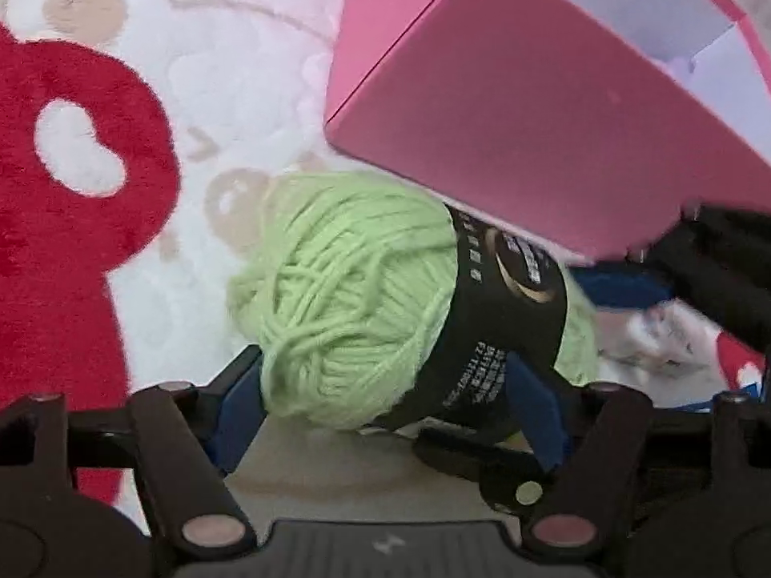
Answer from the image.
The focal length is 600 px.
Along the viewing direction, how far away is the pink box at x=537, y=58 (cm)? That's 19.3 cm.
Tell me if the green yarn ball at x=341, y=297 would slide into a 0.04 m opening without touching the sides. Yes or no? No
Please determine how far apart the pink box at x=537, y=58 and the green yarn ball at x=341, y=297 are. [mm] Estimated: 107 mm.
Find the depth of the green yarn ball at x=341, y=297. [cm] Estimated at 14.6 cm.
